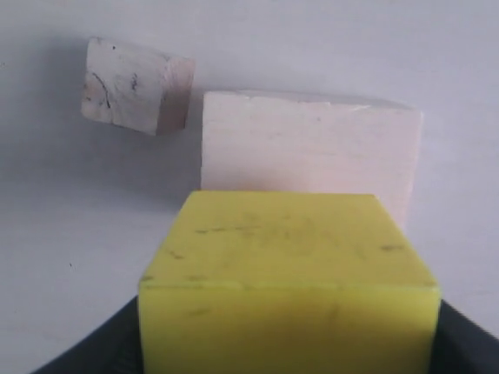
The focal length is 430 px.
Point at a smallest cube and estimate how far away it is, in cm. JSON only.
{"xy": [137, 86], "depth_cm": 21.0}
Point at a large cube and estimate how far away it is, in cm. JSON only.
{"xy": [289, 303], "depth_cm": 8.1}
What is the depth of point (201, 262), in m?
0.087
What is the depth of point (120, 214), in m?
0.271
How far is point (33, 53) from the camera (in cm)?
25.6
